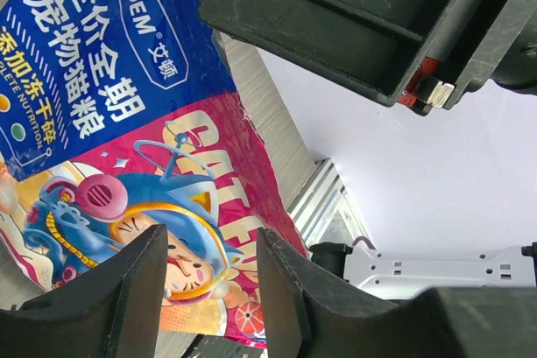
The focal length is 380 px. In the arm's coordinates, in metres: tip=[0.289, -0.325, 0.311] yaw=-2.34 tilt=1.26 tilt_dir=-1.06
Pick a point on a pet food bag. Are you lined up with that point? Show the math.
Pet food bag: pixel (107, 145)
Going straight down, the gripper lands at: (43, 260)
Offset right in the image ≈ -0.008 m, after correcting for the viewing angle (in raw pixels, the point is right of the landing spot)
Offset up in the image ≈ 0.057 m
Image right, in the arm's axes = (cos(yaw), sin(yaw)) = (cos(-2.34), sin(-2.34)) = (-0.696, -0.718)
Image up, in the arm's axes = (-sin(yaw), cos(yaw)) = (0.718, -0.696)
Move = offset right × image right + offset up × image up = -0.008 × (-0.696, -0.718) + 0.057 × (0.718, -0.696) = (0.046, -0.034) m
New position = tip + move = (0.289, -0.325) + (0.046, -0.034) = (0.335, -0.359) m
Length of the move = √(0.046² + (-0.034)²) = 0.057 m
Lined up (within 0.02 m)? 0.057 ≥ 0.02, so no
